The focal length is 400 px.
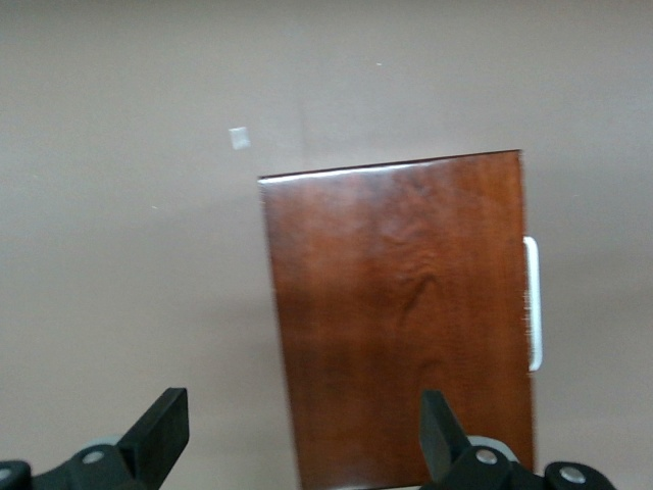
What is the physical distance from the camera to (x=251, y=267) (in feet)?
1.983

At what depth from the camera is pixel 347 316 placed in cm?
39.7

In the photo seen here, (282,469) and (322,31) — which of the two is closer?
(322,31)

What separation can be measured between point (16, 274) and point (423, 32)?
71.0cm

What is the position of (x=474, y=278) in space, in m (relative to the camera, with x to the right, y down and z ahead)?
(0.144, 0.029, 0.393)

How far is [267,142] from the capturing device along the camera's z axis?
1.906 feet

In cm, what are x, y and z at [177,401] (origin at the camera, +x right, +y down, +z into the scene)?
(-5.4, 5.4, 14.0)

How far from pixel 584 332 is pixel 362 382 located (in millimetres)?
422

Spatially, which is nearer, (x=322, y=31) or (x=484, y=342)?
(x=484, y=342)

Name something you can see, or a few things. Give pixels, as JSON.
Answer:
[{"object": "handle", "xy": [533, 302]}]

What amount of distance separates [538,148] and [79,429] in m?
0.841

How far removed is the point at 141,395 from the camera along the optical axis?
62.8 centimetres

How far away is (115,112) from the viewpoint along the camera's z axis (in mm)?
575

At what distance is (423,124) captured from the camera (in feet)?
1.897

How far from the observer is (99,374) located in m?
0.623

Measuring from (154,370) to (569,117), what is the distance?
2.427 ft

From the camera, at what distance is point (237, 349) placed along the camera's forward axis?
61.9 cm

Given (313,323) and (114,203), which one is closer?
(313,323)
